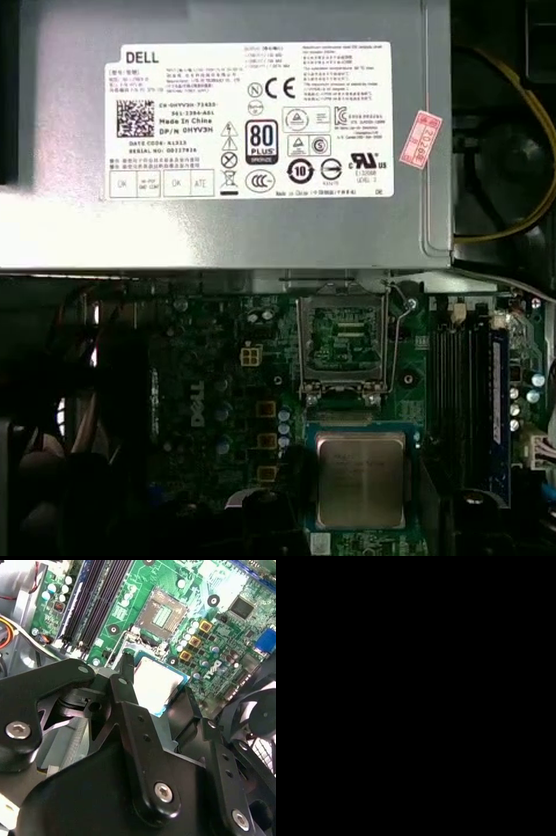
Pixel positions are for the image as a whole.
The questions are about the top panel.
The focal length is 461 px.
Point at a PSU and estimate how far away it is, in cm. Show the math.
Position in the image: (208, 139)
Edges: (14, 135), (450, 135)
Size in pixels = 450 - 14 = 436 px
Physical size: about 11.8 cm
Depth = focal length * physical size / size in pixels = 461 * 11.8 / 436 = 12.5 cm
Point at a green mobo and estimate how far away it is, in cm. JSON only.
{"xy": [218, 381], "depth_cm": 26.0}
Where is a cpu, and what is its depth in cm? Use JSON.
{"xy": [362, 477], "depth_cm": 15.0}
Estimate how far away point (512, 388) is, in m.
0.257
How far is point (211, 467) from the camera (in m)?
0.263
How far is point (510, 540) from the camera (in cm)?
8.8
